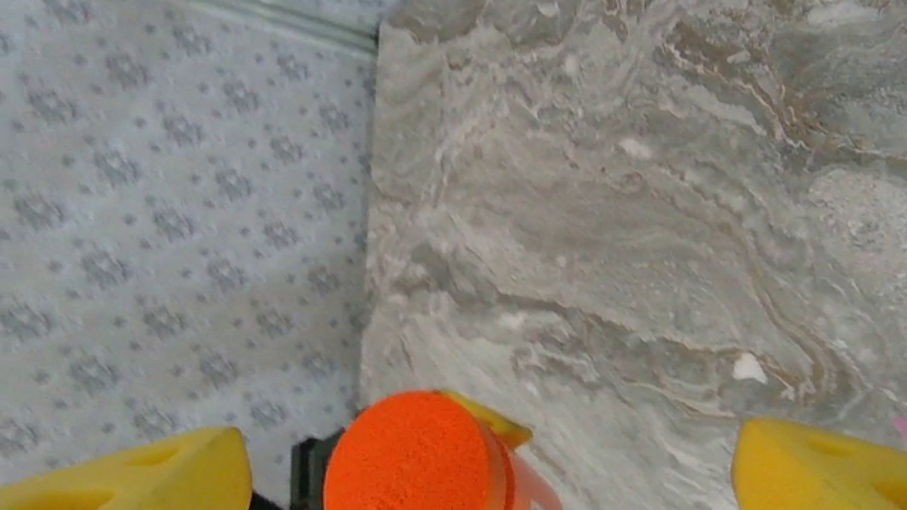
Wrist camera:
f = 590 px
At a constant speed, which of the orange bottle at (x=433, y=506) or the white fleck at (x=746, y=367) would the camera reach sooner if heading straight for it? The orange bottle
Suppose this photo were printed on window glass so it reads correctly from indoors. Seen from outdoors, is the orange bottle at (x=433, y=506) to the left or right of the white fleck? Right
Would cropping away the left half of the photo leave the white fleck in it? Yes
